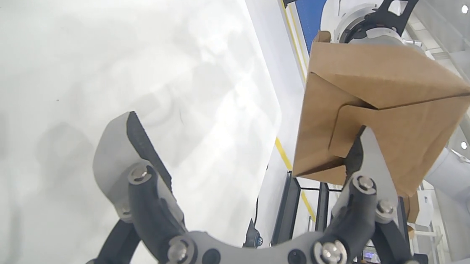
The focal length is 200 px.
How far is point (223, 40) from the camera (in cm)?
39.7
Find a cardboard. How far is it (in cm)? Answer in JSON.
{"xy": [413, 104], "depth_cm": 9.9}
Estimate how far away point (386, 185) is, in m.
0.085
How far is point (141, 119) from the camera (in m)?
0.234
